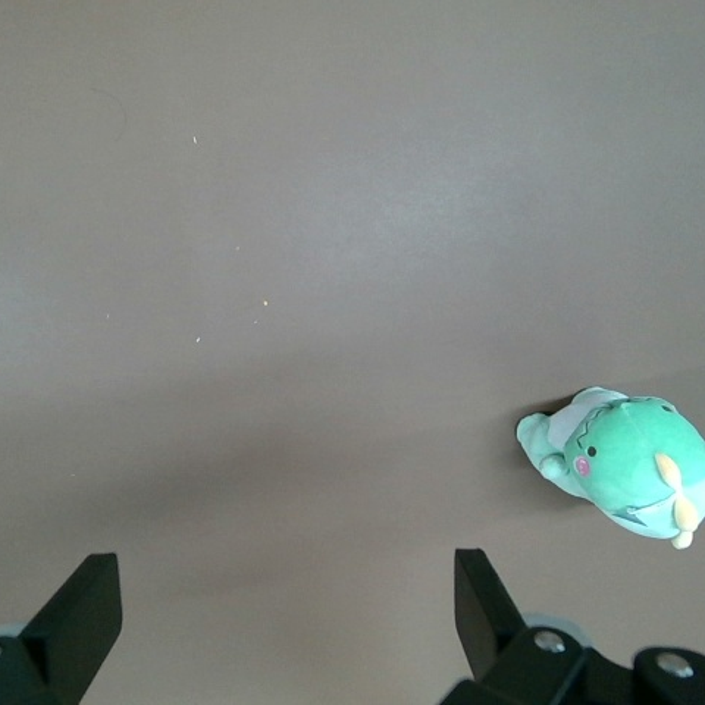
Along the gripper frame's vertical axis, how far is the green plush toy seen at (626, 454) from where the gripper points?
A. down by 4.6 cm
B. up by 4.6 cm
A
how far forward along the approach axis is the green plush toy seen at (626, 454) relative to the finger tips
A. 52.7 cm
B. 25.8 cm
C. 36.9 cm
B
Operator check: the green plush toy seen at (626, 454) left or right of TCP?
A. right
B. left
A
